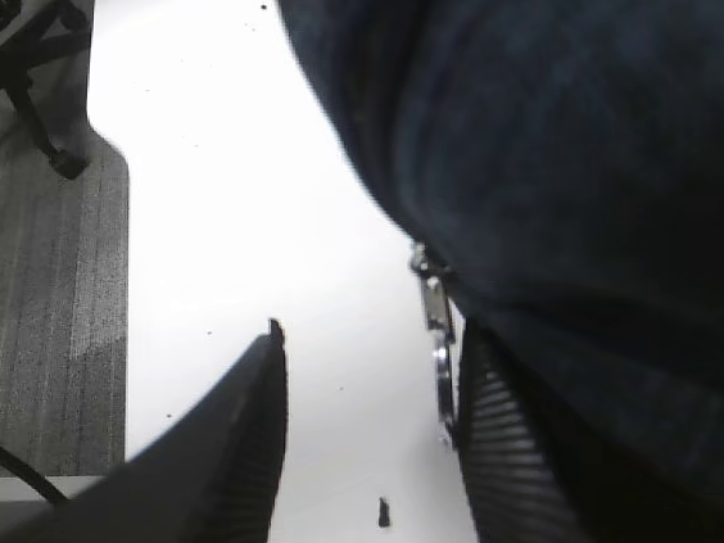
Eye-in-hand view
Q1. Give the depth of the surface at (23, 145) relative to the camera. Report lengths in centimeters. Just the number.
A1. 176.1

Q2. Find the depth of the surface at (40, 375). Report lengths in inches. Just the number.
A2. 50.8

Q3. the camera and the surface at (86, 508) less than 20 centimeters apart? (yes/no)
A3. yes

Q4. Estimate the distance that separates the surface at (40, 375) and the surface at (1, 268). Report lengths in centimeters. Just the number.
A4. 36.7

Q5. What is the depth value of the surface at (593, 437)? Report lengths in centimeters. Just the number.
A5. 8.1

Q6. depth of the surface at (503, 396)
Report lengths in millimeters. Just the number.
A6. 92

